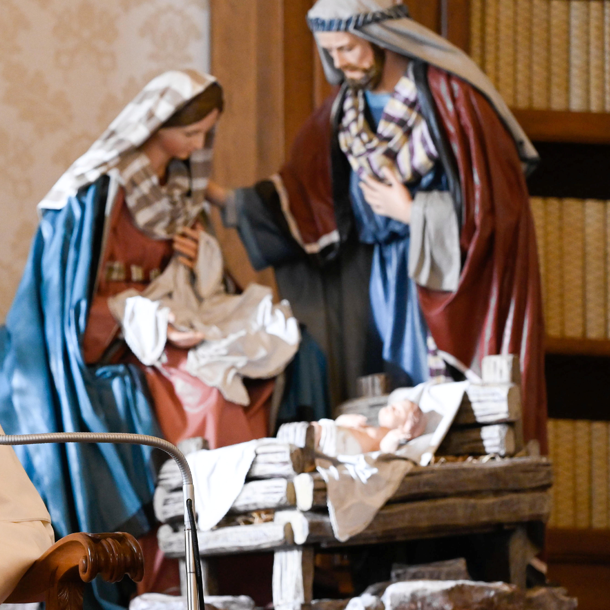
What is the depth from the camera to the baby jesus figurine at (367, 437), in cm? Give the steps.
Opposite edges: (318, 444), (427, 418)
Physical span parallel to the image plane ~ 34.9 cm
Span in pixels = sqrt((427 - 318)**2 + (444 - 418)**2) = 112 px
Focal length ~ 2350 px
Depth = focal length * physical span / span in pixels = 2350 * 34.9 / 112 = 732.3 cm
